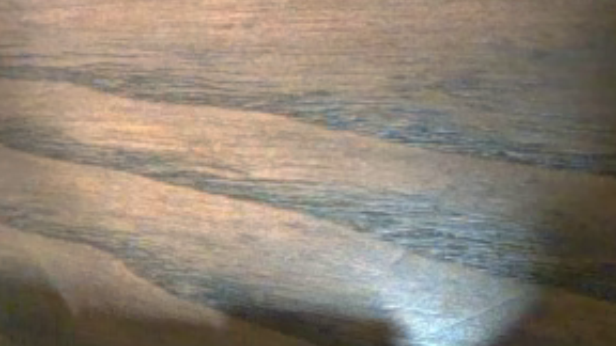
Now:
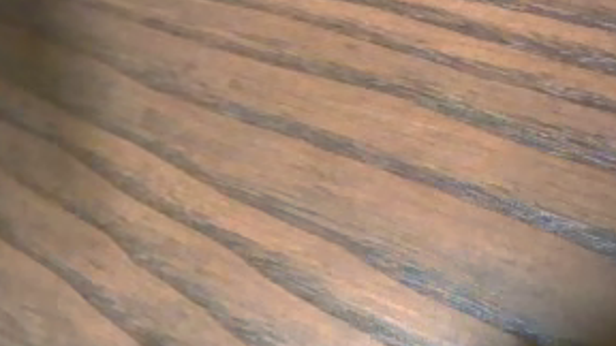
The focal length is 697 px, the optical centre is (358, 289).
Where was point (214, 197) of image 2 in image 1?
out of view
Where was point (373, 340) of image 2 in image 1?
[133, 174]
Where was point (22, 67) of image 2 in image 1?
out of view
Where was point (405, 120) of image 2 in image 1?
out of view
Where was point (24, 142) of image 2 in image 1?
out of view
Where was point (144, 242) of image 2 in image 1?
out of view
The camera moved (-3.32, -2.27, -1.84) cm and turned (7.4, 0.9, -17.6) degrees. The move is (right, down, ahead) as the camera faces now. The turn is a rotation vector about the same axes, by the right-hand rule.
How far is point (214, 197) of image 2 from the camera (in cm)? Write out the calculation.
Same point in image 1: out of view, so can't triangulate
Depth ~ 13.9 cm
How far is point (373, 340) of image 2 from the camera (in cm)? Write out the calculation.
Same point in image 1: (133, 174)
Lens distortion: small
With the camera's turn undone = (133, 174) rotated by (-7.4, -0.9, 17.6) degrees = (157, 200)
Parallax in x = 157 - 373 = -216 px
Pixels from centre = 157 - 358 = -201 px
Depth = (focal length * move right - pixels from centre * move ahead) / parallax = (697 * (-3.32) - (-201) * (-1.84)) / (-216) = (-2314.04 - 369.84) / (-216) = -2683.88 / (-216) = 12.4 cm
